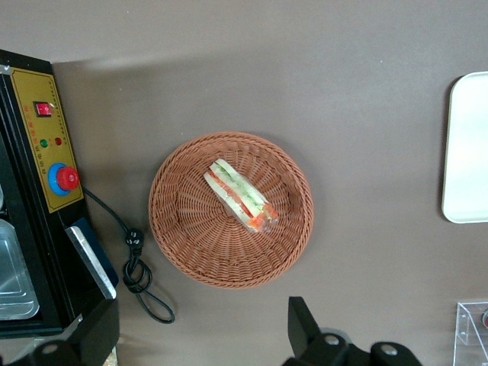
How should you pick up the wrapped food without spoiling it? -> Grip it gently by its sides so that the soft food isn't squashed and the wrapping doesn't tear.
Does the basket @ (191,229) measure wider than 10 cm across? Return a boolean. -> True
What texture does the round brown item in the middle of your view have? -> It has a woven wicker texture.
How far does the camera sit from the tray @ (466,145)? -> Roughly 51.4 cm.
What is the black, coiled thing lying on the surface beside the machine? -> A cable
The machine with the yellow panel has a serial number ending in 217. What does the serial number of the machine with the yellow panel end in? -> Its serial number ends in 217.
